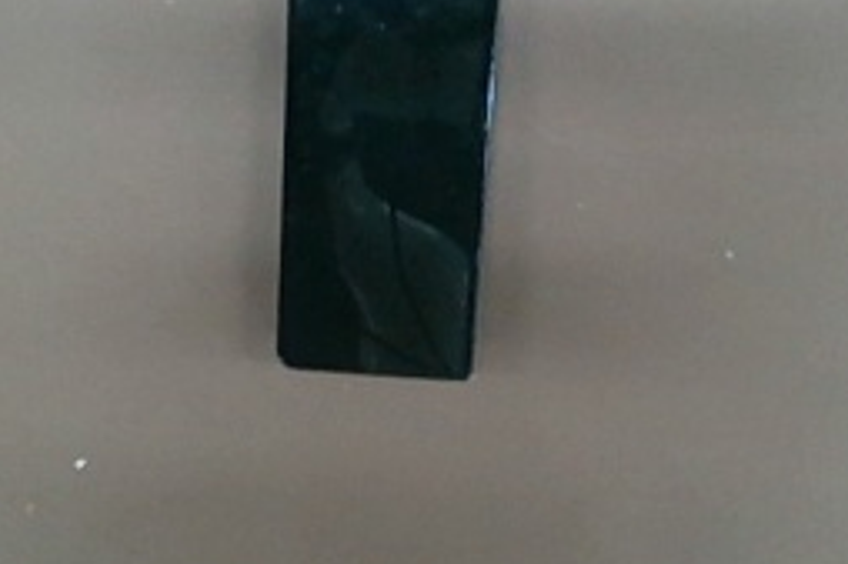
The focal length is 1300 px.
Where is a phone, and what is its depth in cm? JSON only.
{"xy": [388, 15], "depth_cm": 43.7}
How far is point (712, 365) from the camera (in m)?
0.478
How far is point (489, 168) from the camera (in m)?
0.451
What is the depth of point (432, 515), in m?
0.499
